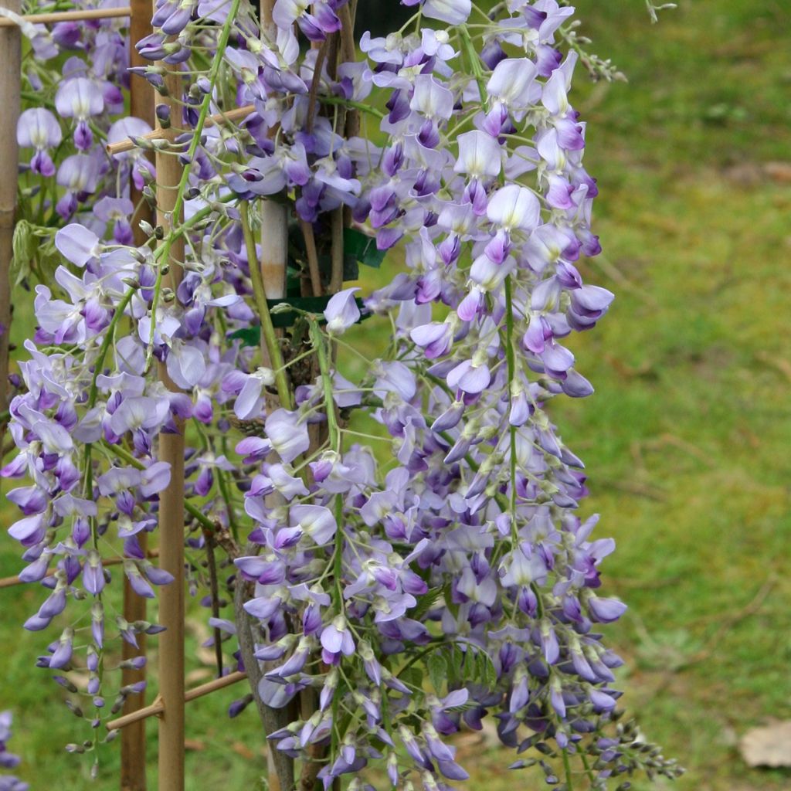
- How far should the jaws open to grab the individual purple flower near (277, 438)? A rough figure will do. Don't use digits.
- Two centimetres
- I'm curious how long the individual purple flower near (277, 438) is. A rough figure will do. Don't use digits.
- Three centimetres
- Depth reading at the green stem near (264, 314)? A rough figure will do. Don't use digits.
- Seventy-two centimetres
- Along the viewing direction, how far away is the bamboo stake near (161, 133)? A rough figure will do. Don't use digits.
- Seventy-three centimetres
